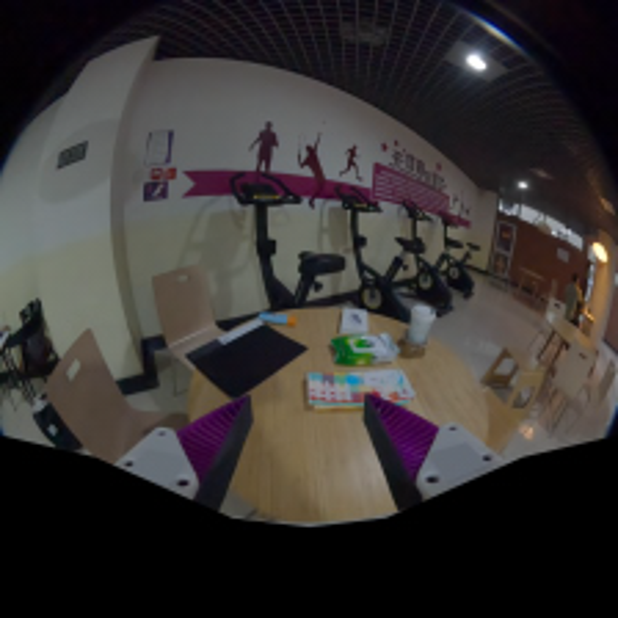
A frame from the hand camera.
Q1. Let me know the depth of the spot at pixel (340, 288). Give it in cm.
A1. Maybe 313.5 cm.

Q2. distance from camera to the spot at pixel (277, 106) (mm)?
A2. That's 1612 mm.

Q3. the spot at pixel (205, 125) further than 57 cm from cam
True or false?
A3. True.

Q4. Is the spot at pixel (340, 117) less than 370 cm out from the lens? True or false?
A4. True.

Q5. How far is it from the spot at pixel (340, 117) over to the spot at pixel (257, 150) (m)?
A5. Around 1.109 m, point to point.

